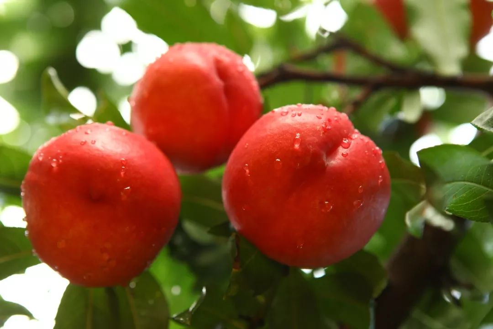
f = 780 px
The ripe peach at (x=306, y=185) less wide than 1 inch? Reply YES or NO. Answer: NO
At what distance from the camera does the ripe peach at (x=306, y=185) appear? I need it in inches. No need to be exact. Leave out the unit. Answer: 11
